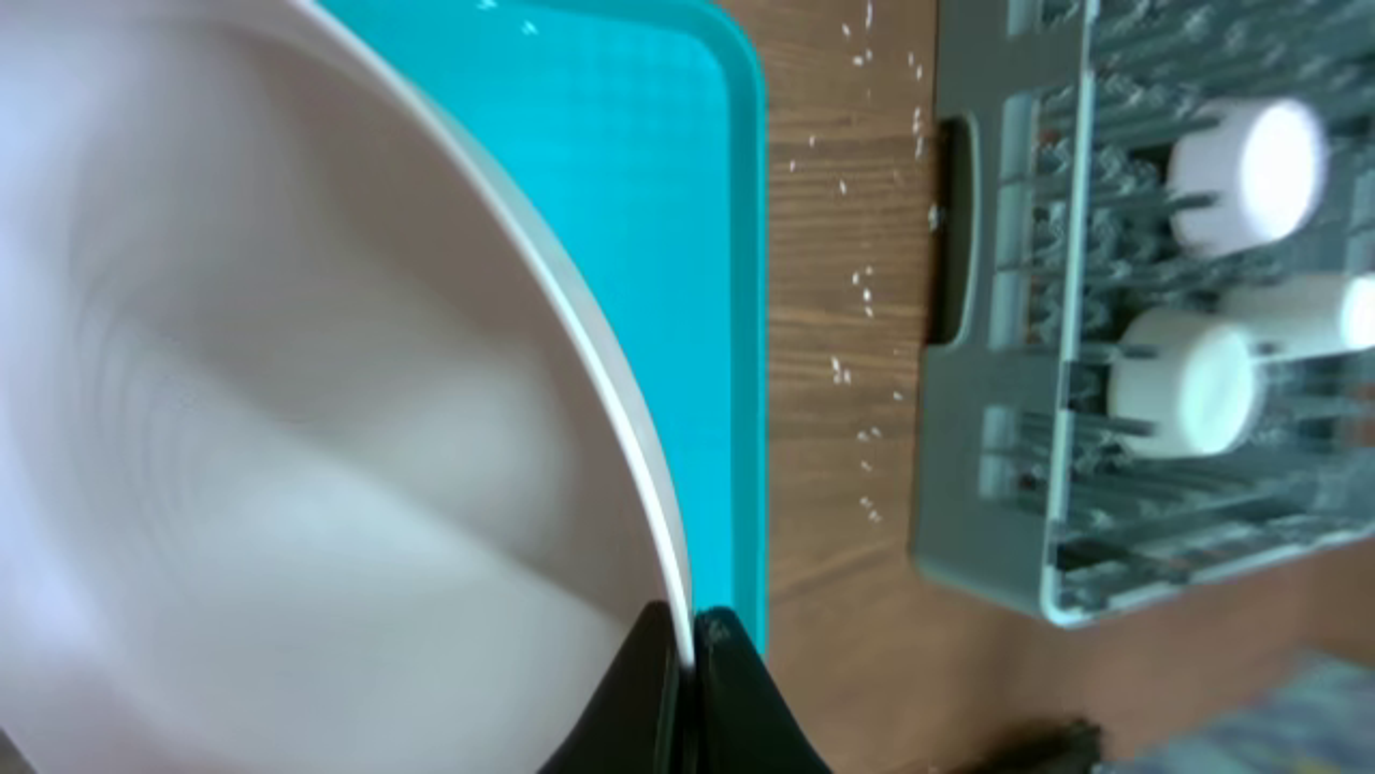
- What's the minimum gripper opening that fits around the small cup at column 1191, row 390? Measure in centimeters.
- 11.5 cm
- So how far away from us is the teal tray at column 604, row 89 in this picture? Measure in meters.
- 0.360 m
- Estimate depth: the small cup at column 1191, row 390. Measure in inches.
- 18.8 in
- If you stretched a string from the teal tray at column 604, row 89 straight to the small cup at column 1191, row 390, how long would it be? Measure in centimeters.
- 43.6 cm
